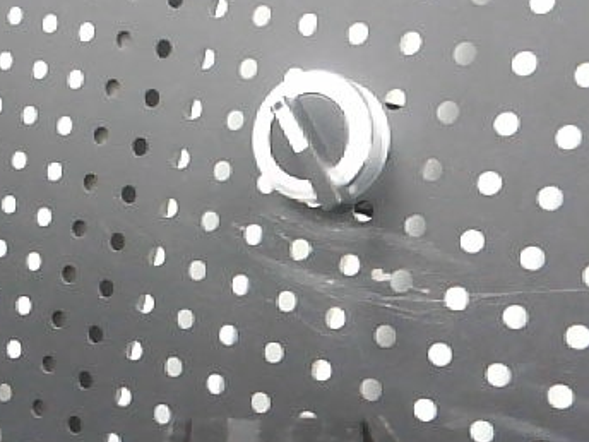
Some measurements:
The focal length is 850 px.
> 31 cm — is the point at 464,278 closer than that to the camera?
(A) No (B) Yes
B
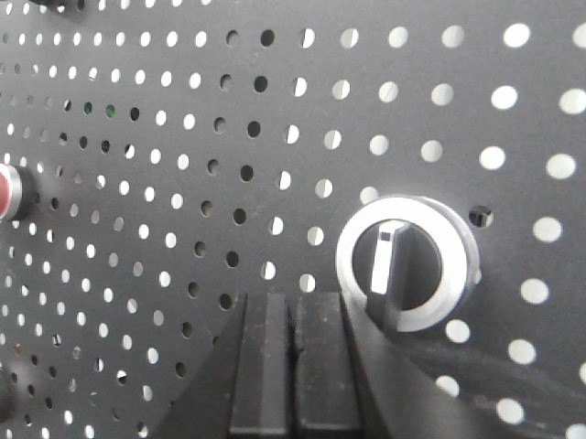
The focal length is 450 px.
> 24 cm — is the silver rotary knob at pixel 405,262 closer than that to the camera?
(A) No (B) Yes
B
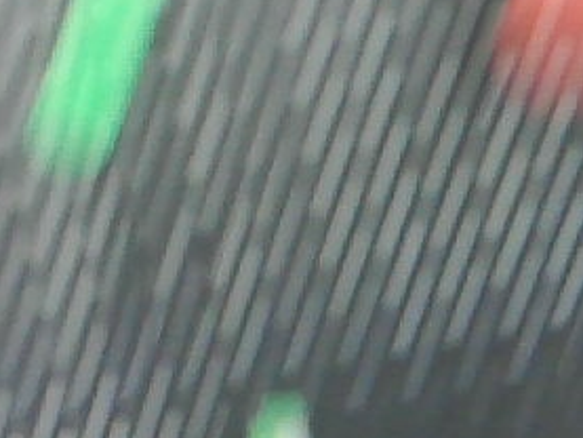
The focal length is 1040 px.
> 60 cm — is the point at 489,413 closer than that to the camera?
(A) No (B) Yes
B
